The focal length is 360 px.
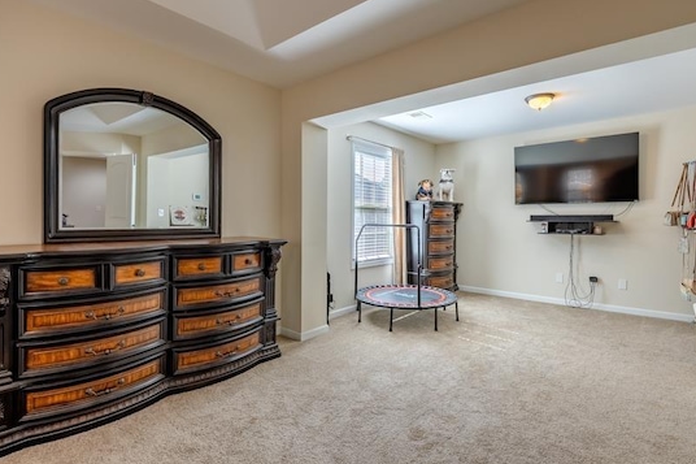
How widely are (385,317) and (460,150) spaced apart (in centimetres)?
328

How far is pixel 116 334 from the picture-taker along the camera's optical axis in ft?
7.39

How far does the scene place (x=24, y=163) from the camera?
2.33 m

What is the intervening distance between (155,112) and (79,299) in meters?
1.47

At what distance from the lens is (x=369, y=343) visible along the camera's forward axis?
345cm

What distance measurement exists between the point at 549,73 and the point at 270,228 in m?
2.71

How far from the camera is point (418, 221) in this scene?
17.1ft

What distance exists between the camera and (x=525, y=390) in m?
2.42

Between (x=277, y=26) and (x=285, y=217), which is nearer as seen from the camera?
(x=277, y=26)

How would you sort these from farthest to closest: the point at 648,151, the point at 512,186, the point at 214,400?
1. the point at 512,186
2. the point at 648,151
3. the point at 214,400

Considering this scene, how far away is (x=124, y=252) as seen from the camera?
2.24m

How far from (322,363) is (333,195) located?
2.06 metres

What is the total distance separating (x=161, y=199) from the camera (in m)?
2.93

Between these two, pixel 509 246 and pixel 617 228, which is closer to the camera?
pixel 617 228

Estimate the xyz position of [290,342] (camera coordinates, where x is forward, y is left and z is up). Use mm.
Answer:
(3529, 543, -1064)

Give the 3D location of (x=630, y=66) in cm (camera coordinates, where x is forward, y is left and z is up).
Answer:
(294, -245, 143)

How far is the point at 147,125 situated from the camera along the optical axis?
2.82 metres

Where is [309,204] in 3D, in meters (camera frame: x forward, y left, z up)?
(3.63, 0.37, 0.27)

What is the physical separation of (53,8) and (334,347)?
3.13 m

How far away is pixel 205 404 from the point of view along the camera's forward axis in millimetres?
2367

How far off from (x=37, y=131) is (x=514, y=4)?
301 cm

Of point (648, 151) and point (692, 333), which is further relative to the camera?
point (648, 151)

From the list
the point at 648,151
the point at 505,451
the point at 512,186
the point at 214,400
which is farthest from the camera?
the point at 512,186
